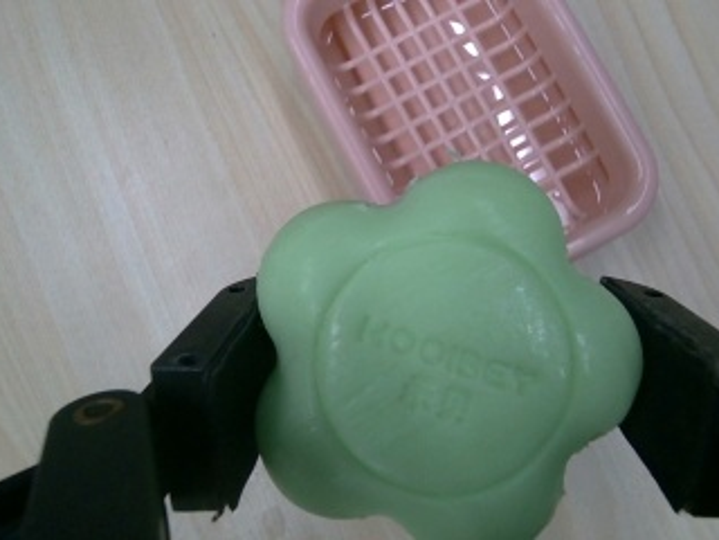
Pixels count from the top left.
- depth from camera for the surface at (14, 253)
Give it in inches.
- Around 7.6 inches
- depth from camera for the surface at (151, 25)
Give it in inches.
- Around 7.8 inches
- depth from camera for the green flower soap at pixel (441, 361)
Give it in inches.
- Around 2.7 inches
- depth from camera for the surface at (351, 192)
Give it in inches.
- Around 7.3 inches
